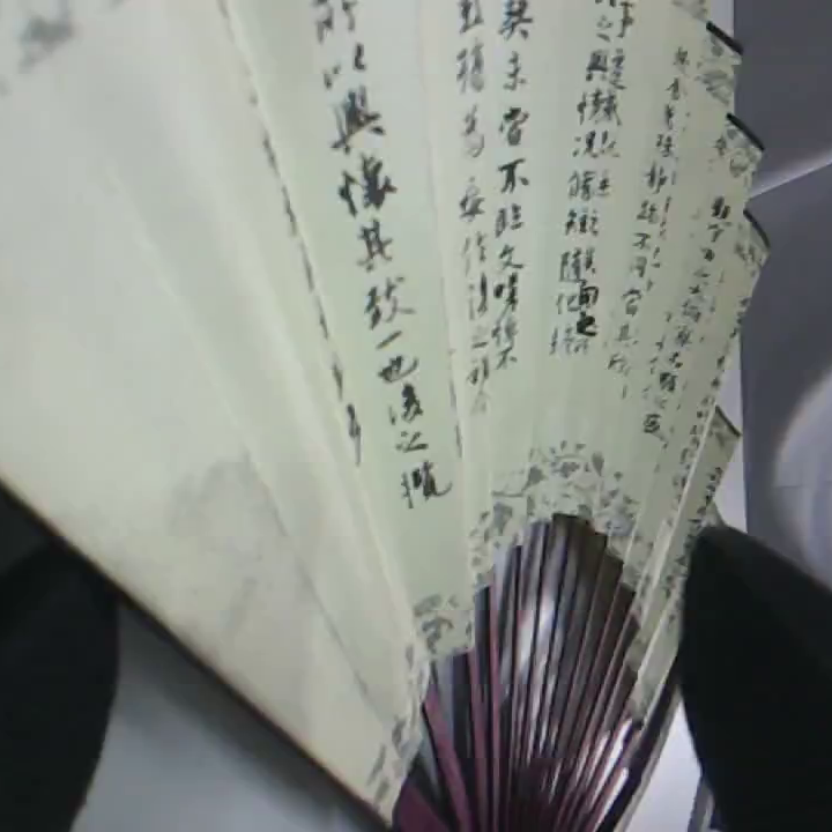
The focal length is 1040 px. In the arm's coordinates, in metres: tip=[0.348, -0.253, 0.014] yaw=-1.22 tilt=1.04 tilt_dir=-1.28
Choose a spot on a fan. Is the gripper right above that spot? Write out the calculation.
Fan: pixel (290, 264)
Going straight down, the gripper lands at: (161, 523)
Error right in the picture ≈ 0.031 m
Error up in the picture ≈ 0.027 m
Picture right, in the arm's axes = (cos(yaw), sin(yaw)) = (cos(-1.22), sin(-1.22)) = (0.344, -0.939)
Picture up, in the arm's axes = (-sin(yaw), cos(yaw)) = (0.939, 0.344)
Move = error right × picture right + error up × picture up = 0.031 × (0.344, -0.939) + 0.027 × (0.939, 0.344) = (0.036, -0.020) m
New position = tip + move = (0.348, -0.253) + (0.036, -0.020) = (0.384, -0.273) m
Distance to move = √(0.036² + (-0.020)²) = 0.041 m
Lined up (within 0.02 m)? 0.041 ≥ 0.02, so no
